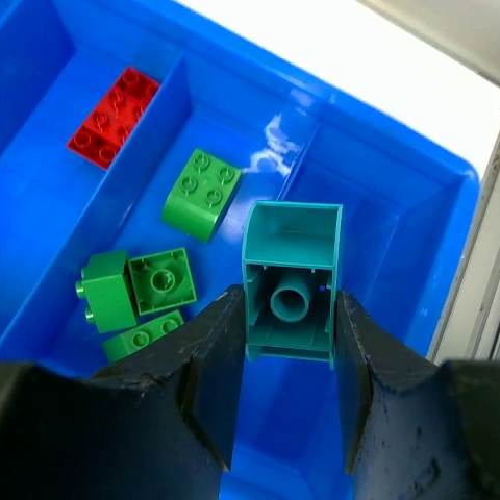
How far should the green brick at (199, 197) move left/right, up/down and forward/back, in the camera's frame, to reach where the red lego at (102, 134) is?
Left 5.5 centimeters, up 3.6 centimeters and back 0.6 centimeters.
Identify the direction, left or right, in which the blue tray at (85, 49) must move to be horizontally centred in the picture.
Right.
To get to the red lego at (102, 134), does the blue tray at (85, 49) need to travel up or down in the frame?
Down.
